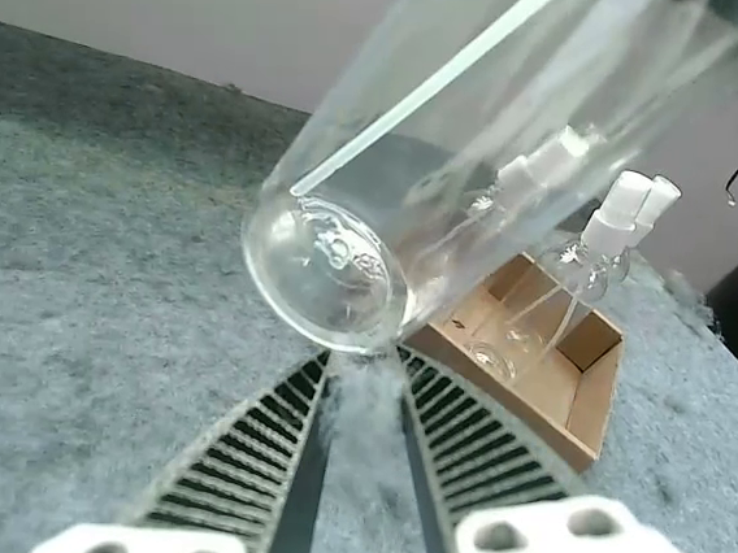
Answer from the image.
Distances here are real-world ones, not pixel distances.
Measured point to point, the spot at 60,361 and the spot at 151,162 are 16.1 cm apart.
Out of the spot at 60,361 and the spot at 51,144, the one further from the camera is the spot at 51,144.
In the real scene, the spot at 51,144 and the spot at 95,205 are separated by 5.1 cm, point to point.
